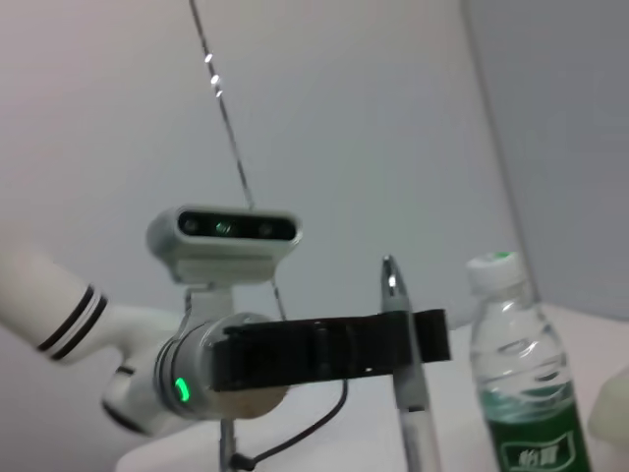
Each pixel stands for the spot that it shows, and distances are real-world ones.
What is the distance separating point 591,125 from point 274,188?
1.303 ft

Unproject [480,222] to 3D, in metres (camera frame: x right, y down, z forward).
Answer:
(0.227, -0.021, 0.852)

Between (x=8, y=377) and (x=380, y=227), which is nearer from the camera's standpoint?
(x=8, y=377)

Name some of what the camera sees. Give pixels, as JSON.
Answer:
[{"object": "pen", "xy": [405, 379]}]

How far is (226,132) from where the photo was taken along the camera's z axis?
802 mm

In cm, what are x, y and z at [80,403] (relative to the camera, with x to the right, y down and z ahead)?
(-29.5, 20.4, 73.6)

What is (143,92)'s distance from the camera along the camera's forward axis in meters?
0.778

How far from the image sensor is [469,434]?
0.539m

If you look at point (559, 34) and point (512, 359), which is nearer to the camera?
point (512, 359)

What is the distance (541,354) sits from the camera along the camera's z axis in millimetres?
370

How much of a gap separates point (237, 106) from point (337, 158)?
15.3cm

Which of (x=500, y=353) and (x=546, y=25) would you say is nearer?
(x=500, y=353)

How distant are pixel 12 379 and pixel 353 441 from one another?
425mm

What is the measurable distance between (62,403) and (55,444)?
51mm

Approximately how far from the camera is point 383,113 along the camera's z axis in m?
0.827

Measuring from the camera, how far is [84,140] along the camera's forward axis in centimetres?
76.1

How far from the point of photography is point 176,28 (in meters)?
0.785

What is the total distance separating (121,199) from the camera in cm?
77.1
